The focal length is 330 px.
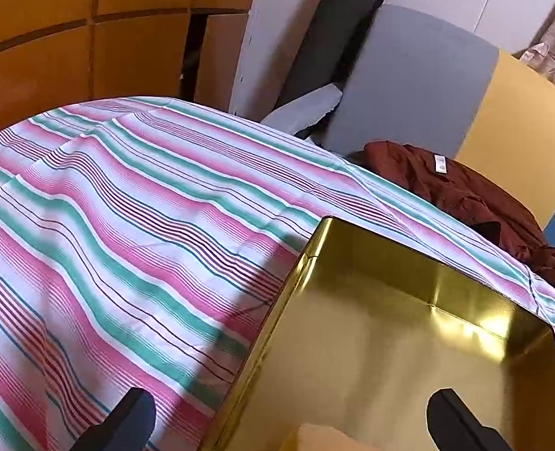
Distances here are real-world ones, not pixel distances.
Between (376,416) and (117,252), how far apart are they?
0.847ft

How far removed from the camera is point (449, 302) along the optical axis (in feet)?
0.967

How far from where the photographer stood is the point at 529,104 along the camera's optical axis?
727 mm

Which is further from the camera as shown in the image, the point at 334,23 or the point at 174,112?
the point at 334,23

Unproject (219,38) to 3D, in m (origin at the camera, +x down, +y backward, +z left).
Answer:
(-0.679, -1.045, 0.208)

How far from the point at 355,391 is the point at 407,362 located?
0.060 m

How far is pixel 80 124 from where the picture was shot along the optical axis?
1.506ft

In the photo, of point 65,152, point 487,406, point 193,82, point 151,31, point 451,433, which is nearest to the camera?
point 451,433

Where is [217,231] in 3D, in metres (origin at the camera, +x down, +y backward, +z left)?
(0.005, -0.322, 0.058)

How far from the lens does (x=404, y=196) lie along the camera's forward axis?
46.6cm

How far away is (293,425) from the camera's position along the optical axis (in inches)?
7.49

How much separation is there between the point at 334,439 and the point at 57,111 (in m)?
0.653

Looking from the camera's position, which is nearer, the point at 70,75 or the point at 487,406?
the point at 487,406

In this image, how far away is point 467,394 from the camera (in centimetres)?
23.0

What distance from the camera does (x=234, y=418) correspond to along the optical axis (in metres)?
0.185

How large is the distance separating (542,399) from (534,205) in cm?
83.4

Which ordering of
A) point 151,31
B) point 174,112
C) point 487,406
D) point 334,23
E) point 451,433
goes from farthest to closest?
point 334,23 > point 151,31 > point 174,112 > point 487,406 > point 451,433

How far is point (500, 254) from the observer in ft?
1.415

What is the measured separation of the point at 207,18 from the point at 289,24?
1.282ft

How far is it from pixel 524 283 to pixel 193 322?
46.0 centimetres

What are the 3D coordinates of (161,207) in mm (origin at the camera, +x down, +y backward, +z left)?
(-22, -338, 123)

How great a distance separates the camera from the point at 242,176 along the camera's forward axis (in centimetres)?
41.3
